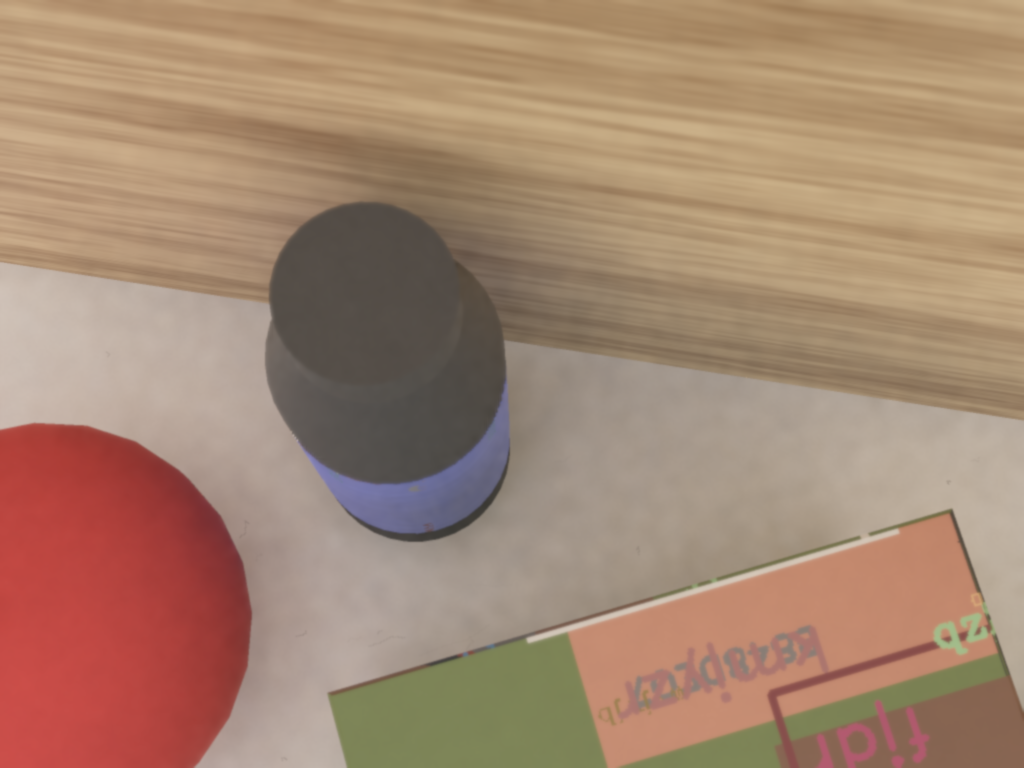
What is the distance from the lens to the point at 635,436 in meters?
0.413

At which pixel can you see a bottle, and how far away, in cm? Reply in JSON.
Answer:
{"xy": [389, 370], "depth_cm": 28.0}

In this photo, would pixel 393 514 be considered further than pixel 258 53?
Yes

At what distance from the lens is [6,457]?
0.346 metres

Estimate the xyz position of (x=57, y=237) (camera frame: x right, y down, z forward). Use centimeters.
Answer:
(-9.9, -3.2, 39.3)

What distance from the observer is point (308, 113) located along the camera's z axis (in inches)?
11.45

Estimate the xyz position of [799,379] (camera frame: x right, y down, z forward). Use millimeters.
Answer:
(65, -1, 409)

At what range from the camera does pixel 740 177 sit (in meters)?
0.287

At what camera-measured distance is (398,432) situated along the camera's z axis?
306mm

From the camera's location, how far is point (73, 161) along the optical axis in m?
0.337

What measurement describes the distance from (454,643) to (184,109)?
0.502 ft

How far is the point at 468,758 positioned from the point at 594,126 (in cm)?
11.6

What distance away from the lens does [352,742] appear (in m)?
0.320

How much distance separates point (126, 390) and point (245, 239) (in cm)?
6.6

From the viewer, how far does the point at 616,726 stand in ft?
1.051

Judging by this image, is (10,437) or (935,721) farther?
(10,437)

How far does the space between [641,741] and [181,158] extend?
0.437ft

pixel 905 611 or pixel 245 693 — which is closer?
pixel 905 611
